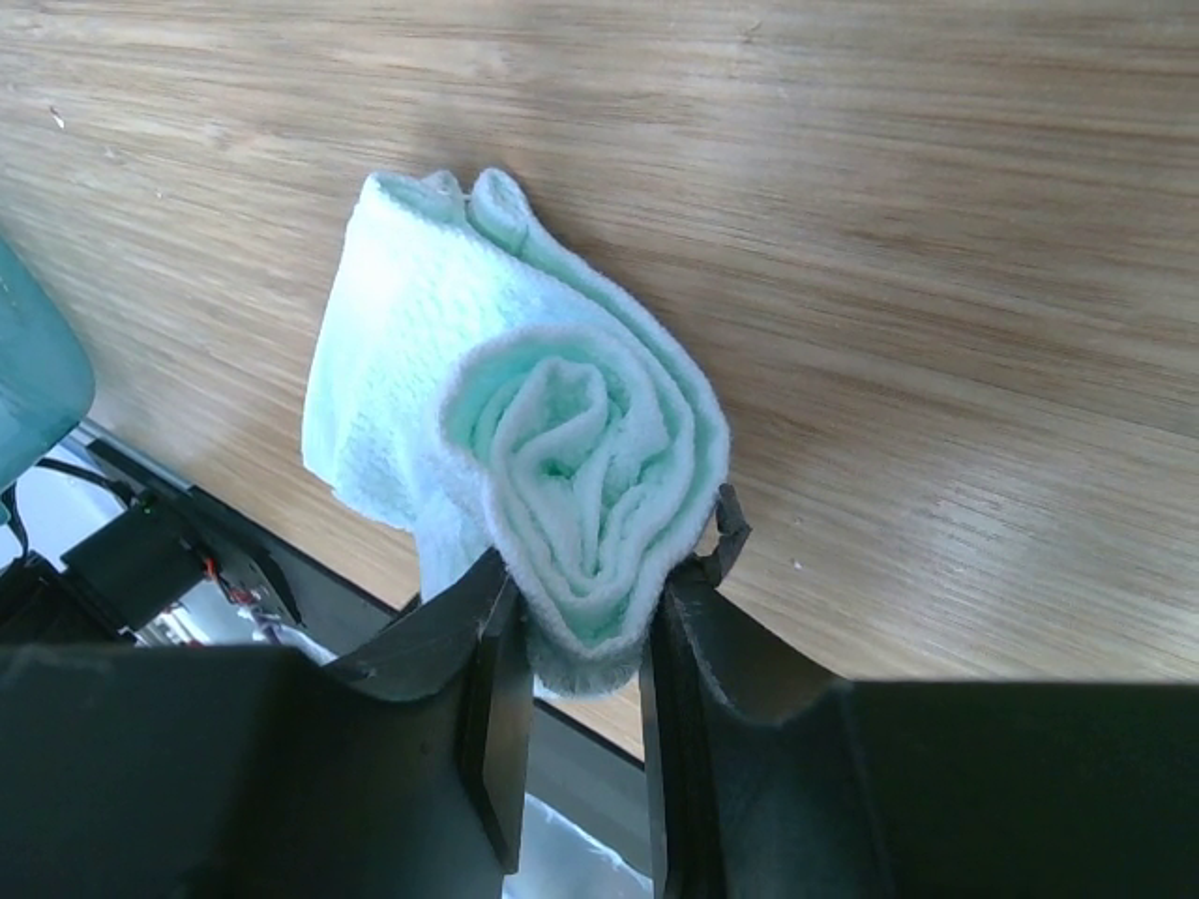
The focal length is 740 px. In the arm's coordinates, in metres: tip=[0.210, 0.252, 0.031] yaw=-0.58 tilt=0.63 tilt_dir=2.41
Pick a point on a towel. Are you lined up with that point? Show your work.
Towel: at (501, 401)
Going straight down, the gripper lands at: (641, 481)
Offset right in the image ≈ -0.013 m
Offset up in the image ≈ 0.034 m
Image right, in the arm's axes = (cos(yaw), sin(yaw)) = (cos(-0.58), sin(-0.58)) = (0.836, -0.548)
Image up, in the arm's axes = (-sin(yaw), cos(yaw)) = (0.548, 0.836)
Move = offset right · image right + offset up · image up = -0.013 · (0.836, -0.548) + 0.034 · (0.548, 0.836) = (0.008, 0.036) m
Target = tip + move = (0.210, 0.252) + (0.008, 0.036) = (0.218, 0.288) m
Length of the move = √(0.008² + 0.036²) = 0.037 m
Lined up (within 0.02 m)? 0.037 ≥ 0.02, so no
